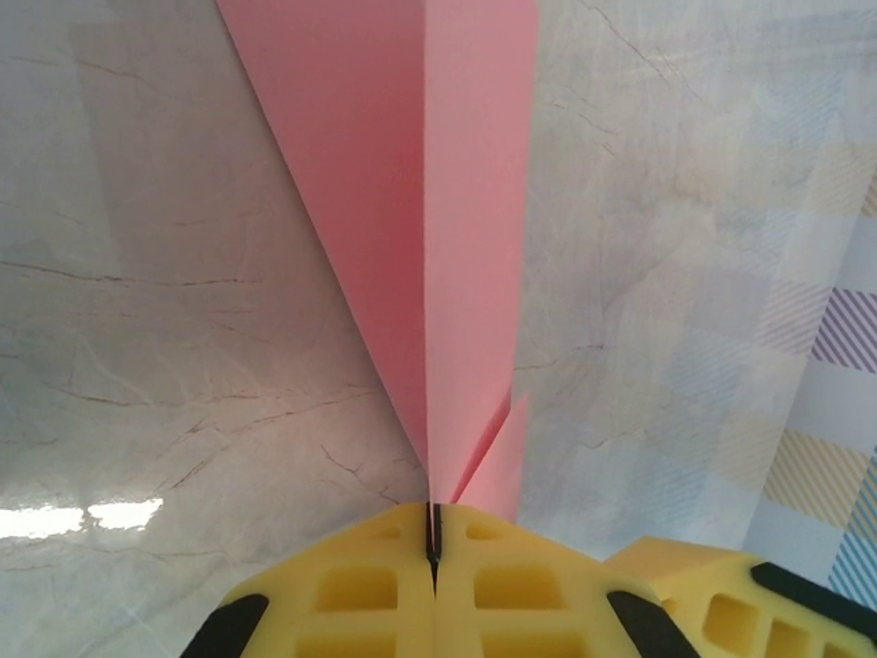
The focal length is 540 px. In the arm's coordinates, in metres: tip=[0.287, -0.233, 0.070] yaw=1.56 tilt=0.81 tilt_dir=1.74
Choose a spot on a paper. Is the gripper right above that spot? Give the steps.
Paper: pixel (398, 102)
Spot straight below the gripper: (274, 430)
Error right in the image: about 0.037 m
Error up in the image: about 0.073 m
Image right, in the arm's axes = (cos(yaw), sin(yaw)) = (cos(1.56), sin(1.56)) = (0.011, 1.000)
Image up, in the arm's axes = (-sin(yaw), cos(yaw)) = (-1.000, 0.011)
Move = error right * image right + error up * image up = 0.037 * (0.011, 1.000) + 0.073 * (-1.000, 0.011) = (-0.073, 0.038) m
Goal = tip + move = (0.287, -0.233) + (-0.073, 0.038) = (0.214, -0.195) m
Length of the move = sqrt((-0.073)^2 + 0.038^2) = 0.082 m
Lined up (within 0.02 m)? 0.082 >= 0.02, so no
